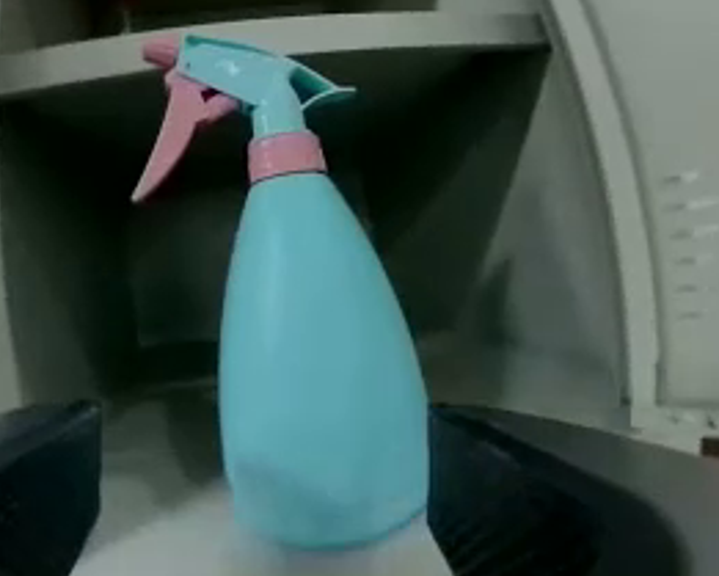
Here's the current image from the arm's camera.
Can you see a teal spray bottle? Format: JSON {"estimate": true}
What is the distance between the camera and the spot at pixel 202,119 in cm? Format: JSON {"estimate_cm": 13.8}
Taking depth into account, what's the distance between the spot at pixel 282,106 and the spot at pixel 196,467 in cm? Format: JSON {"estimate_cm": 17.3}
